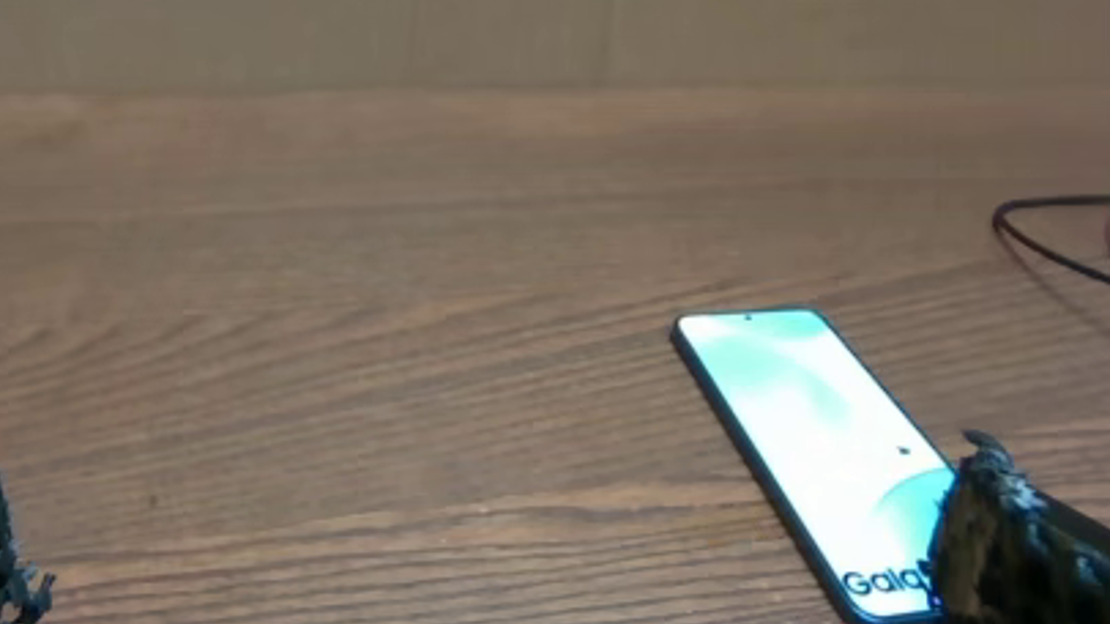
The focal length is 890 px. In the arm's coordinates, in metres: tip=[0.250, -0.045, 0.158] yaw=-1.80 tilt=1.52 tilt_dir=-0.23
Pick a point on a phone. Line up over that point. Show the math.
Phone: pixel (848, 469)
Spot straight below the gripper: below the picture
Gap right in the picture ≈ 0.167 m
Gap up in the picture ≈ 0.174 m
Picture right, in the arm's axes = (cos(yaw), sin(yaw)) = (cos(-1.80), sin(-1.80)) = (-0.227, -0.974)
Picture up, in the arm's axes = (-sin(yaw), cos(yaw)) = (0.974, -0.227)
Move = gap right · picture right + gap up · picture up = 0.167 · (-0.227, -0.974) + 0.174 · (0.974, -0.227) = (0.132, -0.202) m
Goal = tip + move = (0.250, -0.045) + (0.132, -0.202) = (0.382, -0.247) m
Length of the move = √(0.132² + (-0.202)²) = 0.241 m
Lined up to begin with (within 0.02 m)? 0.241 ≥ 0.02, so no
